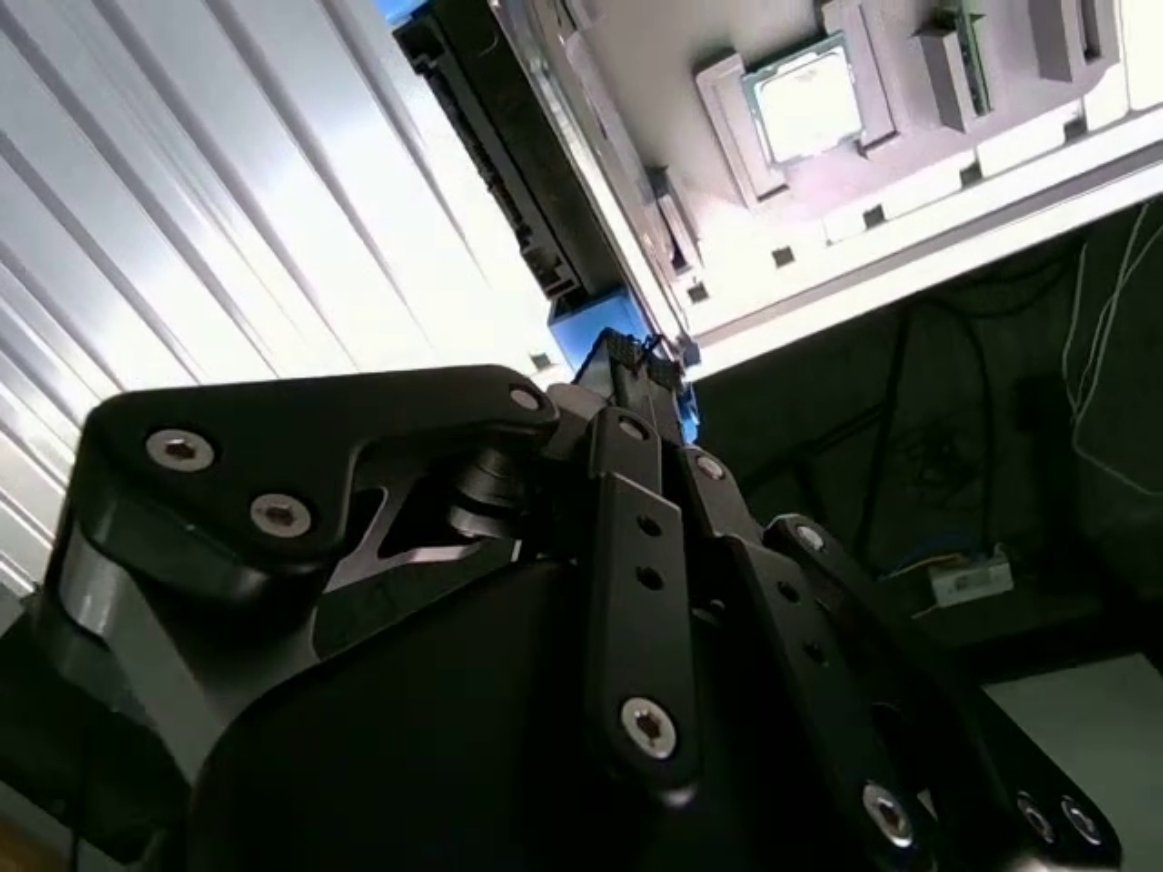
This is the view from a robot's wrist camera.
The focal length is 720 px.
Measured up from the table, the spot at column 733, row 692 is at 25 cm.
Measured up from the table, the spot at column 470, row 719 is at 27 cm.
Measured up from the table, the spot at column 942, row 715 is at 25 cm.
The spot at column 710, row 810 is 27 cm above the table.
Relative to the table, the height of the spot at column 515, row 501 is 22 cm.
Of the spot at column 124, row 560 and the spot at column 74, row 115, the spot at column 124, row 560 is higher.
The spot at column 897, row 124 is 2 cm above the table.
